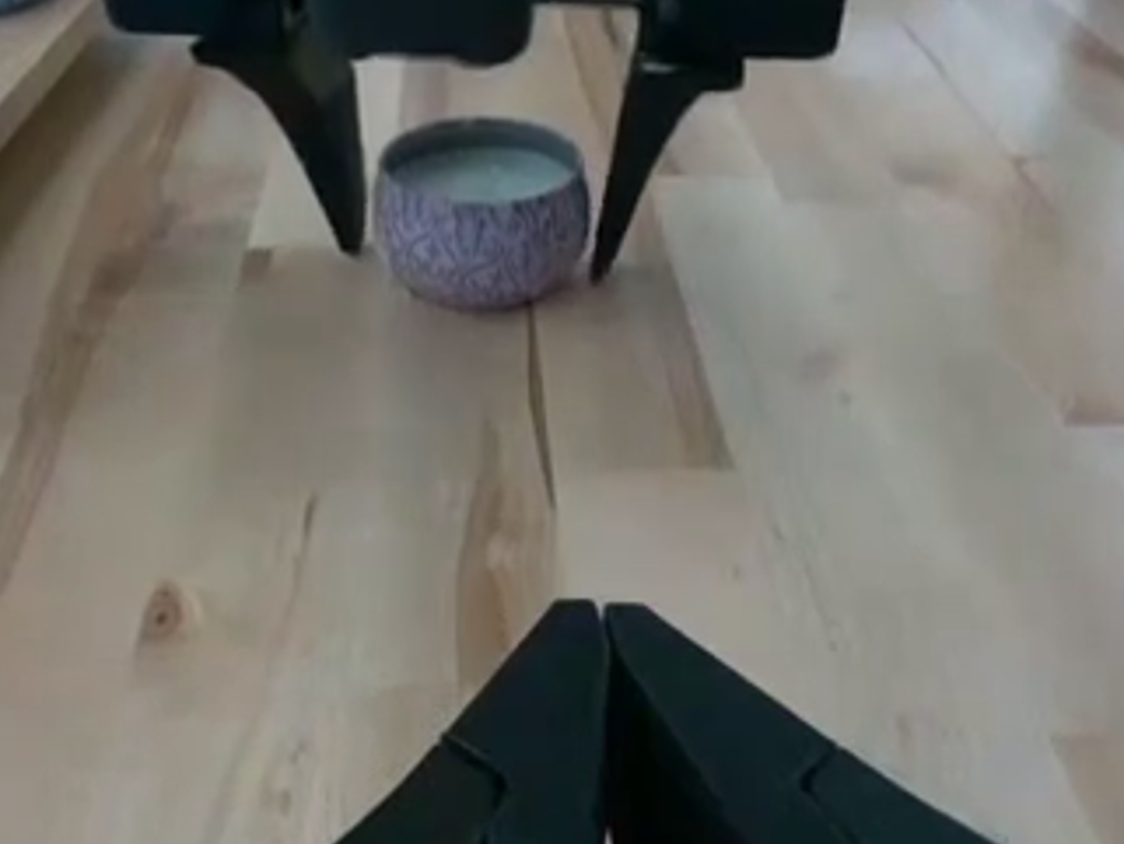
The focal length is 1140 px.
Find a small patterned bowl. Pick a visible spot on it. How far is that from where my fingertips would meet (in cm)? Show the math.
Where the fingertips would meet: pixel (604, 650), depth ≈ 11.0 cm
Small patterned bowl: pixel (484, 204), depth ≈ 30.4 cm
Forward = object depth − fingertip depth = 30.4 − 11.0 = 19.4 cm
Right of the fingertips ≈ -1.4 cm
Down from the fingertips ≈ -8.5 cm
Total distance = √(forward² + right² + down²) = √(19.4² + (-1.4)² + (-8.5)²) = 21.2 cm
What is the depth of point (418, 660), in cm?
22.7
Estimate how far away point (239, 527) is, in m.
0.256
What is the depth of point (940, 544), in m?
0.253
